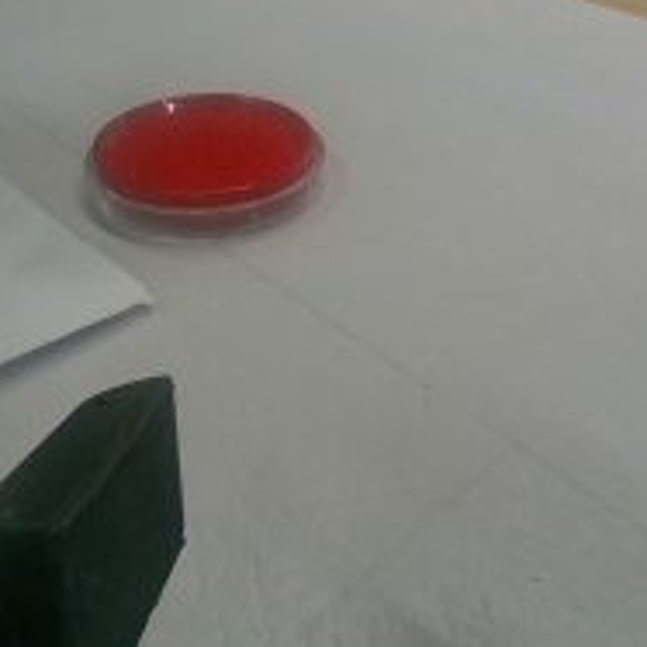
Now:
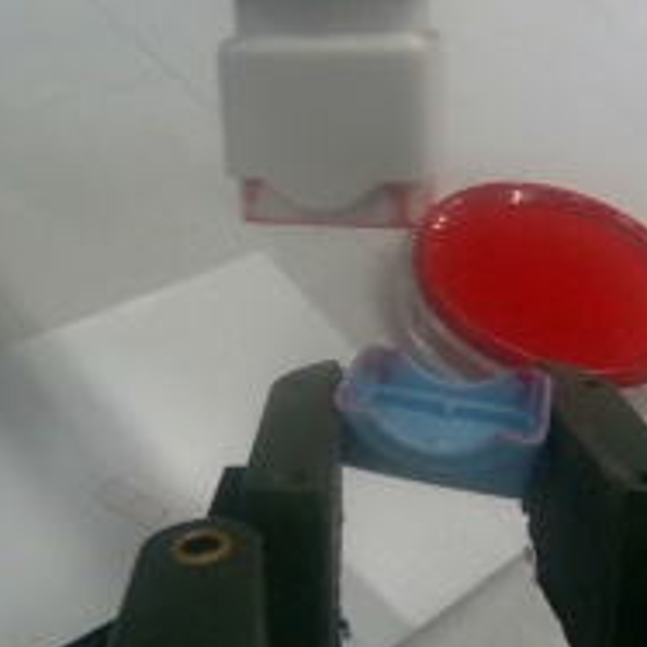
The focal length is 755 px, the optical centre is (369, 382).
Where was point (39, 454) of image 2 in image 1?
out of view
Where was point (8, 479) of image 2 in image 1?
out of view
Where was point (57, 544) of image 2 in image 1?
out of view
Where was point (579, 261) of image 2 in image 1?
[228, 134]
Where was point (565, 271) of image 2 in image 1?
[214, 142]
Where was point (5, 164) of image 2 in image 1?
out of view
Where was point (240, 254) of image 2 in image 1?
out of view
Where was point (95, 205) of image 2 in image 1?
out of view
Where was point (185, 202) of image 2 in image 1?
out of view
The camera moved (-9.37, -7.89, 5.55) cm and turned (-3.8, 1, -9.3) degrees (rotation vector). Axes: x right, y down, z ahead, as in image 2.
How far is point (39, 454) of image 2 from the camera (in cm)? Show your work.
In image 1: out of view, so can't triangulate
Estimated depth ~ 15.2 cm
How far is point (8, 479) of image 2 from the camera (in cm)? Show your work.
In image 1: out of view, so can't triangulate
Estimated depth ~ 14.8 cm
